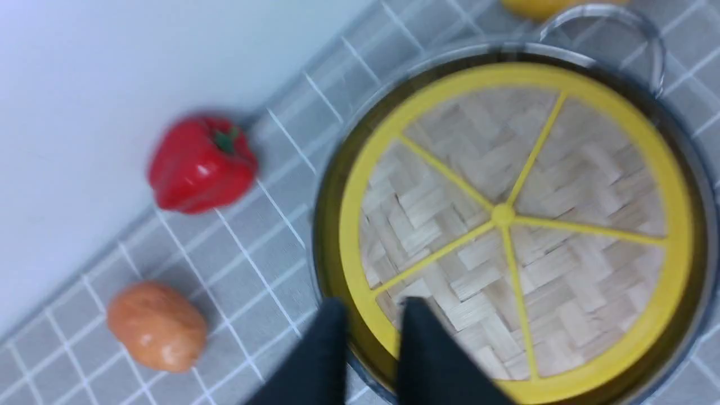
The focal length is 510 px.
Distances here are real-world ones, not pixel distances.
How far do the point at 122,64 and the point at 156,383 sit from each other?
0.278m

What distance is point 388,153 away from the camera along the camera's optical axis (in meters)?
0.334

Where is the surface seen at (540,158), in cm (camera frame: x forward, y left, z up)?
(30.6, -10.7, 3.0)

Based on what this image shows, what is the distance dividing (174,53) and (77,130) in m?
0.084

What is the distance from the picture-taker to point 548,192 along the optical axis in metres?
0.302

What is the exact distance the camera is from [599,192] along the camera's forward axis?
29.7 cm

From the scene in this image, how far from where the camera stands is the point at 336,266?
33.9 centimetres

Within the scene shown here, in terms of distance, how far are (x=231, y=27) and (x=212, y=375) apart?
0.287m

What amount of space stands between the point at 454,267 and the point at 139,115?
252mm

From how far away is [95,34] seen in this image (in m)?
0.294

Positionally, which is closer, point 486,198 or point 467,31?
point 486,198

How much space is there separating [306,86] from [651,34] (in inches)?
10.95

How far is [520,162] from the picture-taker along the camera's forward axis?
0.308 metres

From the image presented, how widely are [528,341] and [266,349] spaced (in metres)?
0.232

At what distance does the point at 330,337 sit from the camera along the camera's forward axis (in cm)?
9.4

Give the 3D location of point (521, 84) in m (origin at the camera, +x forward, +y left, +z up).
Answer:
(0.317, -0.099, 0.078)

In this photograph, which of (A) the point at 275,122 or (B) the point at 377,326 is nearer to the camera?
(B) the point at 377,326

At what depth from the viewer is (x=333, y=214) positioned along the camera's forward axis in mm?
347

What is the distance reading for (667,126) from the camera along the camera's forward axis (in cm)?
31.4

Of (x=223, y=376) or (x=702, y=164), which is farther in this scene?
(x=223, y=376)

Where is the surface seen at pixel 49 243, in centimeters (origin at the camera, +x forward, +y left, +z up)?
(42.5, 26.1, -2.9)
